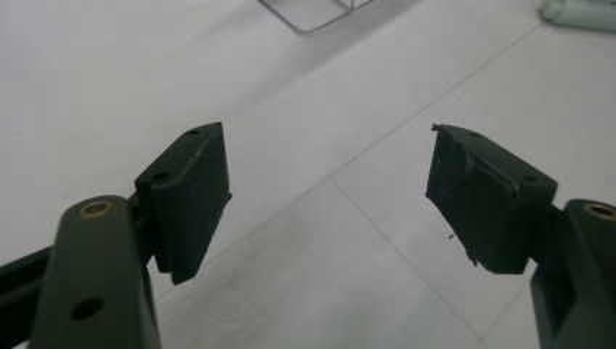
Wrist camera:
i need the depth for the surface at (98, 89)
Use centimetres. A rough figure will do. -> That's 17 centimetres.
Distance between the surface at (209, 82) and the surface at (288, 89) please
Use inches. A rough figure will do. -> roughly 2 inches
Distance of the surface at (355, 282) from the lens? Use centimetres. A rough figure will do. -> The camera is 13 centimetres from the surface at (355, 282).
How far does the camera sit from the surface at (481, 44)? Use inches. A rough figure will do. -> 8 inches.
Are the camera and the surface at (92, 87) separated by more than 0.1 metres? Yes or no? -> Yes
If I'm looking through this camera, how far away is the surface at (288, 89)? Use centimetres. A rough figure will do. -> Somewhere near 18 centimetres.
